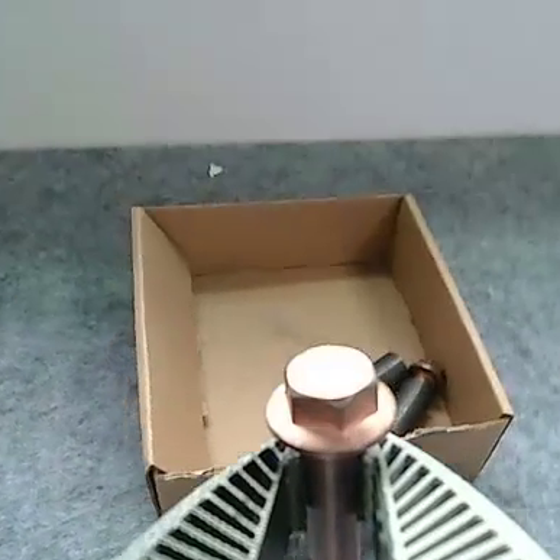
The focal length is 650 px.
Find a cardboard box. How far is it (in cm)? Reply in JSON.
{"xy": [242, 285], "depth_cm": 37.4}
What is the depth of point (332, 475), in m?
0.11
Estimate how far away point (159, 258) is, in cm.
32.6
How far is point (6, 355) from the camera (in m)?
0.33
